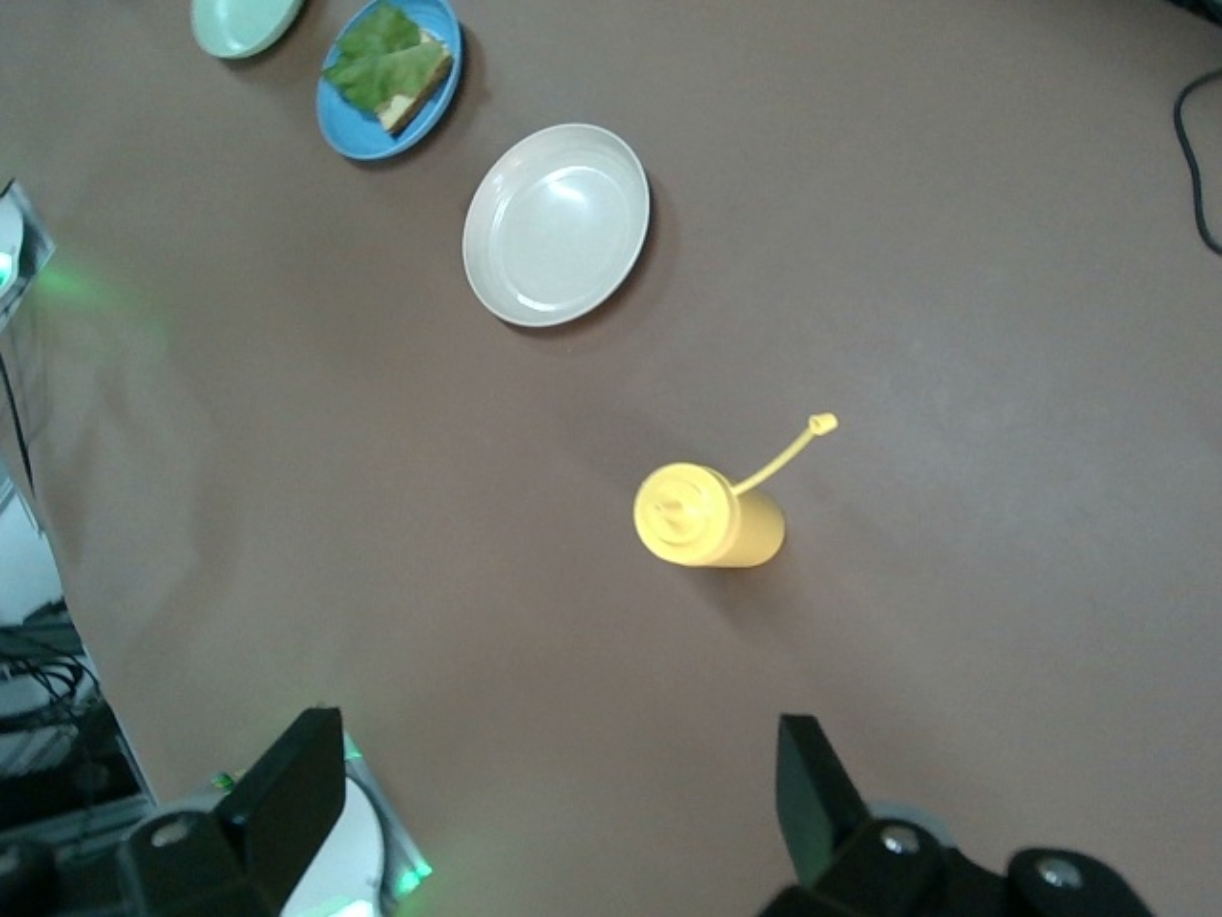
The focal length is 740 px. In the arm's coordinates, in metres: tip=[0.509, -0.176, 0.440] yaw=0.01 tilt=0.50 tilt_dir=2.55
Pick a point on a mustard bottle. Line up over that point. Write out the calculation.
Mustard bottle: pixel (709, 518)
Spot straight below the gripper: (836, 621)
Error right in the image ≈ -0.048 m
Error up in the image ≈ 0.069 m
Image right, in the arm's axes = (cos(yaw), sin(yaw)) = (cos(0.01), sin(0.01)) = (1.000, 0.010)
Image up, in the arm's axes = (-sin(yaw), cos(yaw)) = (-0.010, 1.000)
Move = error right · image right + error up · image up = -0.048 · (1.000, 0.010) + 0.069 · (-0.010, 1.000) = (-0.049, 0.069) m
Goal = tip + move = (0.509, -0.176) + (-0.049, 0.069) = (0.460, -0.107) m
Distance to move = √((-0.049)² + 0.069²) = 0.085 m
Lined up before moving (within 0.02 m)? 0.085 ≥ 0.02, so no
